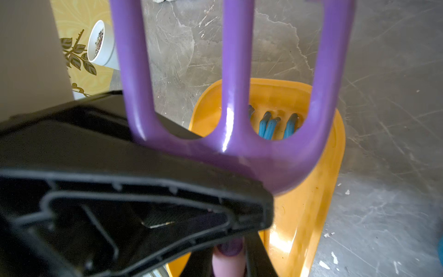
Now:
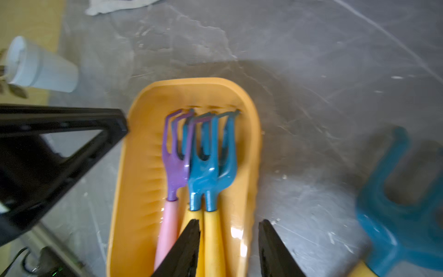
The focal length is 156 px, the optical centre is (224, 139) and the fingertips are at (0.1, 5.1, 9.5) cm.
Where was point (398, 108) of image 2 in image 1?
out of view
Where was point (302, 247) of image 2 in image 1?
[358, 267]
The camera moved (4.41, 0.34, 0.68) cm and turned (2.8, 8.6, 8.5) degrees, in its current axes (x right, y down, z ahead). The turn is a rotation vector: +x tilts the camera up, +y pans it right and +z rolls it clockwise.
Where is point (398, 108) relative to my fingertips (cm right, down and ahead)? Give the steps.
In image 1: out of view, so can't triangulate
Depth ≈ 14.0 cm
Right of the camera ≈ 15.6 cm
Down from the camera ≈ -2.6 cm
From the fingertips = (right, down, depth) - fingertips = (15.6, -2.6, 14.0) - (0.1, 5.1, 9.5) = (15.5, -7.7, 4.5) cm
If I closed now, would that point be between the fingertips? no
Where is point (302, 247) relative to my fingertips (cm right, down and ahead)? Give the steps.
In image 1: (358, 267)
Lens distortion: small
Corrected for the turn = (358, 267) rotated by (-2.8, -8.6, -8.5) degrees = (341, 246)
Parallax in x = 341 - 302 = 39 px
Pixels from centre = 341 - 224 = 117 px
Depth = (focal length × move right - pixels from centre × move ahead) / parallax = (156 × 4.41 - 117 × 0.68) / 39 = (687.96 - 79.56) / 39 = 608.4 / 39 = 15.6 cm
Right of the camera ≈ 7.8 cm
Down from the camera ≈ 10.1 cm
From the fingertips = (right, down, depth) - fingertips = (7.8, 10.1, 15.6) - (0.1, 5.1, 9.5) = (7.7, 5.0, 6.1) cm
If I closed now, would that point be between the fingertips? no
